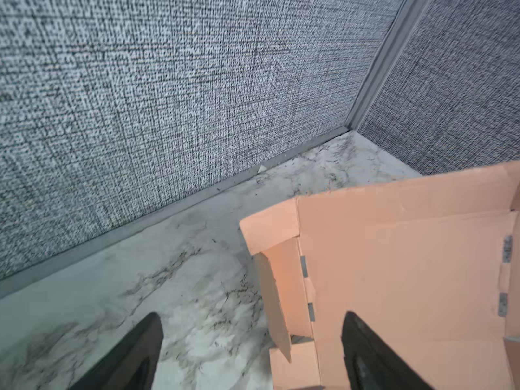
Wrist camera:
How far should the hand move laterally to line up with the box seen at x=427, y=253?
Answer:
Right by 13.8 centimetres
depth from camera for the box
Answer:
16.7 centimetres
